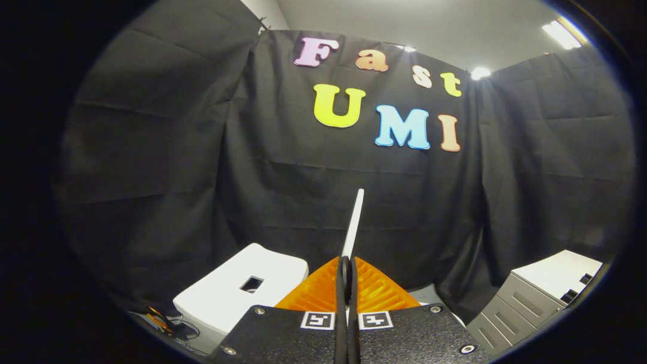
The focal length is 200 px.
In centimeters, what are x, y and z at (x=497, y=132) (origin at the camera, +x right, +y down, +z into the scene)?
(117.0, -39.3, 91.9)

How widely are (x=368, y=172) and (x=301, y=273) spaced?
0.804 meters

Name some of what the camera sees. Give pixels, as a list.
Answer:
- toilet lid (355,218)
- tank (231,296)

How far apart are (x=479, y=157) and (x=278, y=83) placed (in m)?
1.449

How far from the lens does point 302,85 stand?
3.459 feet

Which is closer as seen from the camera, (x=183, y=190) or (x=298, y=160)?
(x=183, y=190)

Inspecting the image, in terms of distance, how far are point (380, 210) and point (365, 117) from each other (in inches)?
25.14

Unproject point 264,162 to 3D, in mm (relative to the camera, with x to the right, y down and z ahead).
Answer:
(-313, -115, 1001)

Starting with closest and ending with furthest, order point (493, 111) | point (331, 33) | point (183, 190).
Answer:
1. point (183, 190)
2. point (493, 111)
3. point (331, 33)

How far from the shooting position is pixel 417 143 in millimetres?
1109

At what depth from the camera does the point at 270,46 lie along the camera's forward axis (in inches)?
39.62

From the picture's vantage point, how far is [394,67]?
1128 mm

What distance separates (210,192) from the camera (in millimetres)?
852

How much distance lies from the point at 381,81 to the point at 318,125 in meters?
0.579

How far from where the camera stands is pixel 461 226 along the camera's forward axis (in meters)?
1.055

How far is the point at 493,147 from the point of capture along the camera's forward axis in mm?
945

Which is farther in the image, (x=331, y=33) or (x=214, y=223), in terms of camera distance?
(x=331, y=33)

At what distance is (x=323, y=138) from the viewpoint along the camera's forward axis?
1.069 m
